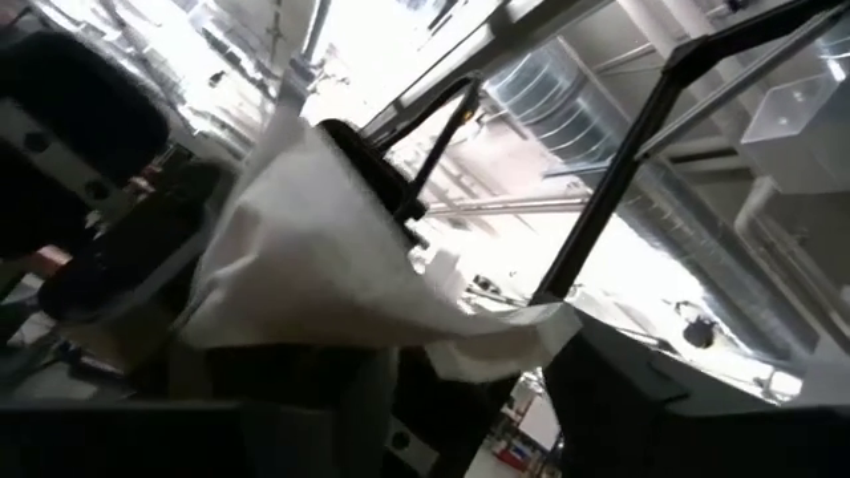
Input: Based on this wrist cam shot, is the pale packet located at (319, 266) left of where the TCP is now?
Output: yes
